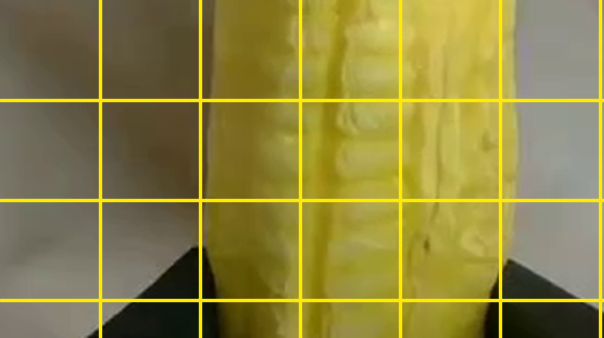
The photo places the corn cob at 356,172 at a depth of 3.2 inches.
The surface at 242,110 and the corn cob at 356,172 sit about 0.6 inches from each other.
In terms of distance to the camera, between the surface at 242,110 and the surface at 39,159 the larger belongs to the surface at 39,159.
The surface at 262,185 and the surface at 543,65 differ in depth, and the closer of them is the surface at 262,185.
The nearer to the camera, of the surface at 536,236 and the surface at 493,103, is the surface at 493,103.
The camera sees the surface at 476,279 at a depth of 3.5 inches.
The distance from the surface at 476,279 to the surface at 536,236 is 2.1 inches.
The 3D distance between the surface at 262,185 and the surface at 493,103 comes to 1.2 inches.
